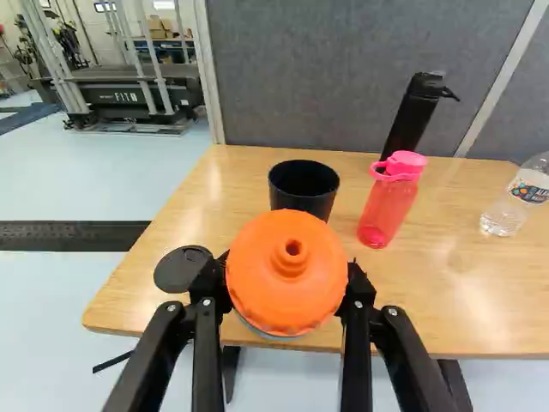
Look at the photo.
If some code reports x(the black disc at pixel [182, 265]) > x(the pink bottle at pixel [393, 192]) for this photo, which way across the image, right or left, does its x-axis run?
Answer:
left
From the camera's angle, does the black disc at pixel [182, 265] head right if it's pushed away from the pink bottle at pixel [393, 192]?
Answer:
no
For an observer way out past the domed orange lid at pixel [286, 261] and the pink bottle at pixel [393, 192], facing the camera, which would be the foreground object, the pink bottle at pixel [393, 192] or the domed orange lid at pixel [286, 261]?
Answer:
the pink bottle
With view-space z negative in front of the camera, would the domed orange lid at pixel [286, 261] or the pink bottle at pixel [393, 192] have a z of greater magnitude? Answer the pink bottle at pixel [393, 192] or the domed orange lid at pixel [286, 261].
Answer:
the pink bottle
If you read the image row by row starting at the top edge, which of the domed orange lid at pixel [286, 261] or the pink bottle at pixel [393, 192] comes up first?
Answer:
the pink bottle
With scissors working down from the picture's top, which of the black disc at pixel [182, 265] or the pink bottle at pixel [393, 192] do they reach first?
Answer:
the pink bottle
